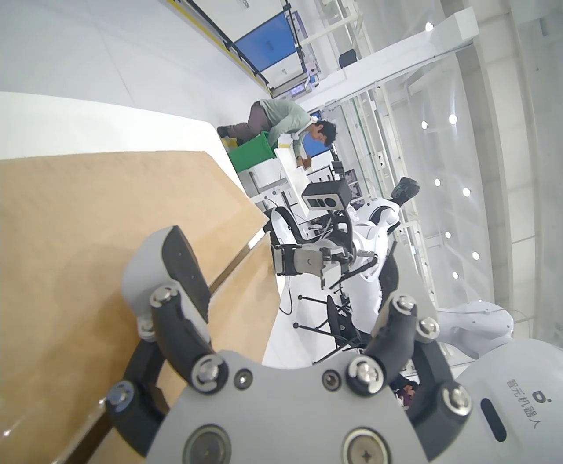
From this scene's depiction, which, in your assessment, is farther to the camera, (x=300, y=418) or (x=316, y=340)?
(x=316, y=340)

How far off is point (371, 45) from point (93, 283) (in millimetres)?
6145

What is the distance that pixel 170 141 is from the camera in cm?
44.0

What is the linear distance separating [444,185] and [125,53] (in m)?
6.269

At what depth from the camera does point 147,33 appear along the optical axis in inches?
58.01

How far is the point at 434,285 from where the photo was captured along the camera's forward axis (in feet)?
18.824

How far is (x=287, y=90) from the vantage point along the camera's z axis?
505.0cm

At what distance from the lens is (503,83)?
9.884 feet

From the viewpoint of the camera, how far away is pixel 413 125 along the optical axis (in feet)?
16.419

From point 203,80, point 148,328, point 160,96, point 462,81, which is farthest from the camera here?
point 462,81

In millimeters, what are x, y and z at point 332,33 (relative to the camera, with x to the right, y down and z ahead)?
(1018, -4513, 4511)

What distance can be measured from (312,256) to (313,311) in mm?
3099

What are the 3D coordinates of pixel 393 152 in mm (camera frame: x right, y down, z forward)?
(2669, -2007, 5247)

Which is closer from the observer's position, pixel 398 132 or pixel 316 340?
pixel 316 340

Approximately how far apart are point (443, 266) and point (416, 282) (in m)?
6.976

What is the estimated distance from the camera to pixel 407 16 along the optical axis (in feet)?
12.431

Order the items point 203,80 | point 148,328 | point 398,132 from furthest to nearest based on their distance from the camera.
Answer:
point 398,132, point 203,80, point 148,328

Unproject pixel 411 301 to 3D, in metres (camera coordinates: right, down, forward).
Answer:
(0.051, 0.029, 0.085)

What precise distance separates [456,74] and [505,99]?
109.0 centimetres

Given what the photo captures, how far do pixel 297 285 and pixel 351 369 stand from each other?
120.48 inches

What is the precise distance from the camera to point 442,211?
529.2cm

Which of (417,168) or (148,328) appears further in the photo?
(417,168)

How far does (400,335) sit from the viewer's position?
6.7 cm
